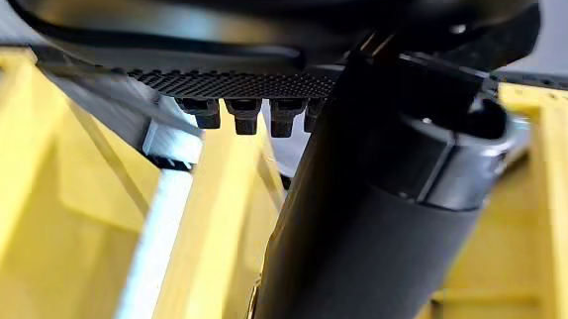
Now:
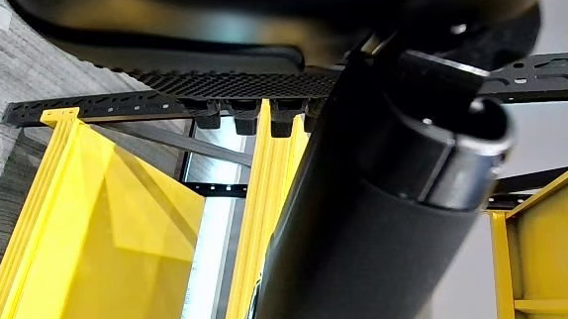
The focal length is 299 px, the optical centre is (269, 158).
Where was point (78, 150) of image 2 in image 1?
[29, 98]
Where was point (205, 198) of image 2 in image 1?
[160, 170]
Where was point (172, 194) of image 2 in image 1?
[128, 162]
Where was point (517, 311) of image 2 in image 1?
[432, 301]
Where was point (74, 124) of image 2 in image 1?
[28, 70]
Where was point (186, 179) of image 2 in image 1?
[145, 152]
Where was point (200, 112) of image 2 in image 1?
on the gripper
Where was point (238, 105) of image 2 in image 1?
on the gripper
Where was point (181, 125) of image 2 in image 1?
[147, 95]
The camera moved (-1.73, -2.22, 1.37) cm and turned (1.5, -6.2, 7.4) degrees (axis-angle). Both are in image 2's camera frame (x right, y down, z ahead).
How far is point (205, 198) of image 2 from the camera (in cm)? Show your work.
Same point in image 1: (160, 170)
Lens distortion: small
With the camera's turn undone = (160, 170) rotated by (-1.5, 6.2, -7.4) degrees = (198, 189)
Parallax in y = 189 - 198 = -9 px, too small to triangulate
Depth: about 93.1 cm
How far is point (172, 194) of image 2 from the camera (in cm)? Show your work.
Same point in image 1: (128, 162)
Lens distortion: small
With the camera's turn undone = (128, 162) rotated by (-1.5, 6.2, -7.4) degrees = (168, 185)
Parallax in y = 185 - 194 = -9 px, too small to triangulate
Depth: about 75.4 cm
